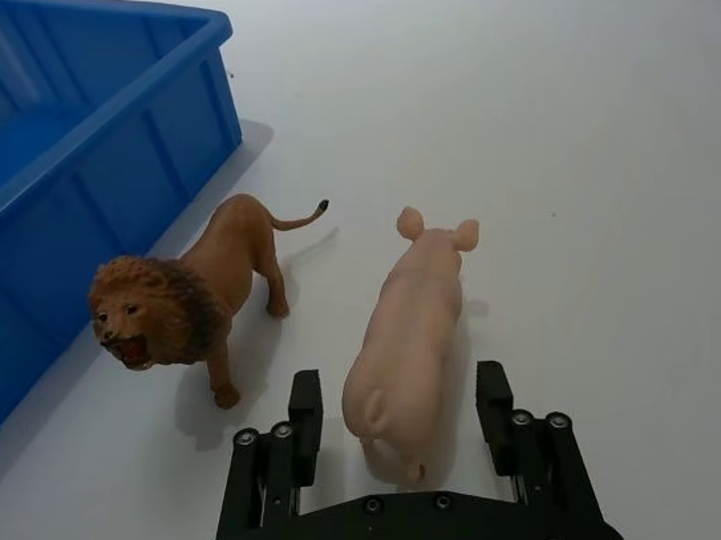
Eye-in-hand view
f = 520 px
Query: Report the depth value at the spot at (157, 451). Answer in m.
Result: Depth: 0.192 m.
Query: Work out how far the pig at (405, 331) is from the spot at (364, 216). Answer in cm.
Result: They're about 10.7 cm apart.
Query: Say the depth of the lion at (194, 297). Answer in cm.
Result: Roughly 16.1 cm.
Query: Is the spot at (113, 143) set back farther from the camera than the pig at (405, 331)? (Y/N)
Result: Y.
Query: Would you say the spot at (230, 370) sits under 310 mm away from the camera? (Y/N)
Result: Y.
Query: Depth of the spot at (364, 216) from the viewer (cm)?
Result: Around 26.4 cm.
